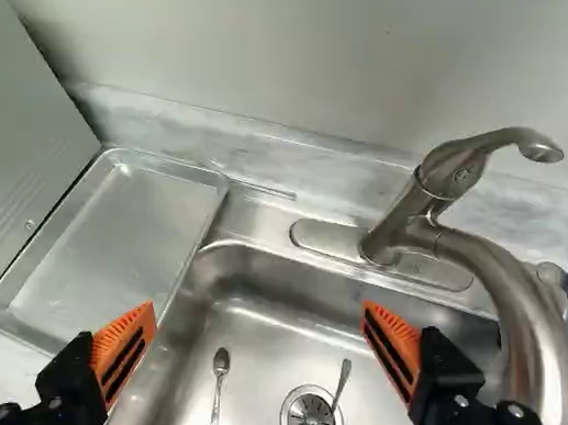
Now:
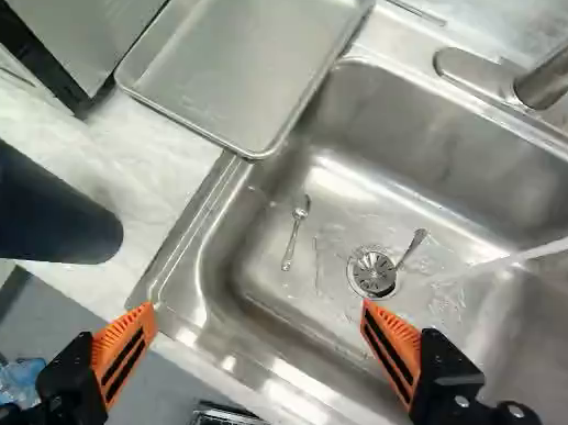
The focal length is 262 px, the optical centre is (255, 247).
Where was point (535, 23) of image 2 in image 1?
[367, 189]
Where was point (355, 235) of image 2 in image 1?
[282, 379]
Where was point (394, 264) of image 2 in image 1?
[330, 404]
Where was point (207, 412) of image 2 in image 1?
out of view
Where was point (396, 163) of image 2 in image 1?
[298, 304]
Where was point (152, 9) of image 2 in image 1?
[19, 241]
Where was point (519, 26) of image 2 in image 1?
[355, 191]
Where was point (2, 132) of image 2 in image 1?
out of view
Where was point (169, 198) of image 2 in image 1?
out of view
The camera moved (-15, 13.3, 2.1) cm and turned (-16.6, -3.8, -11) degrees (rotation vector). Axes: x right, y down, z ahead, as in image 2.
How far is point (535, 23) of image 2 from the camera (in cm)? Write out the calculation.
Same point in image 1: (367, 189)
Lens distortion: too large to triangulate
Estimated depth ≈ 31.5 cm
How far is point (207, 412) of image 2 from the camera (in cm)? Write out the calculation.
Same point in image 1: out of view, so can't triangulate
Estimated depth ≈ 99.3 cm
